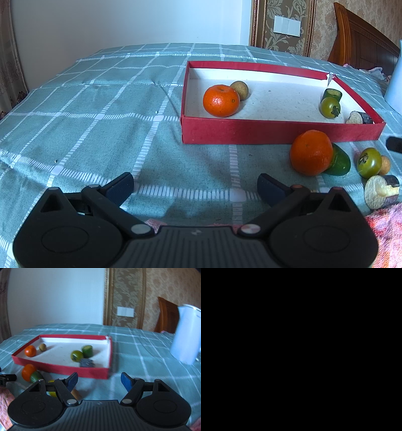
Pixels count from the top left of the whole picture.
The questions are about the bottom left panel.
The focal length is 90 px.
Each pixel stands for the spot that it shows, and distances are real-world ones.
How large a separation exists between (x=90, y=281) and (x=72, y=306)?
0.312 m

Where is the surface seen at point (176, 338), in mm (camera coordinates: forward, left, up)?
(287, -317, 54)

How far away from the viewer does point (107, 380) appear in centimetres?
20.3

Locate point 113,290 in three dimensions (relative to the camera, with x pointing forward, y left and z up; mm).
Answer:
(710, -120, 542)

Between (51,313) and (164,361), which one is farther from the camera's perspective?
(51,313)

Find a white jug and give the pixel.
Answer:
(186, 338)

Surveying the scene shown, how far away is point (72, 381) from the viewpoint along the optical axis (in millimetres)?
107

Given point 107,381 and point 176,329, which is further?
point 176,329

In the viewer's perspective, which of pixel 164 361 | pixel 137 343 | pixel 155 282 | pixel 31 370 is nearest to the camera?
pixel 31 370

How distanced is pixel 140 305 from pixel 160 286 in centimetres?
43.5

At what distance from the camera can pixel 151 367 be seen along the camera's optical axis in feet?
0.805

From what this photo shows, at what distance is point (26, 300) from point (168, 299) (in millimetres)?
1703

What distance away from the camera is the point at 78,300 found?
0.798 m

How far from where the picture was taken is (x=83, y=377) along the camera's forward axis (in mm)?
206

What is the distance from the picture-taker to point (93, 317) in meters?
0.899

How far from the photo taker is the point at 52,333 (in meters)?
0.479

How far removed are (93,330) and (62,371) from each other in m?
0.363

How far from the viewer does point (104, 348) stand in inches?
12.78
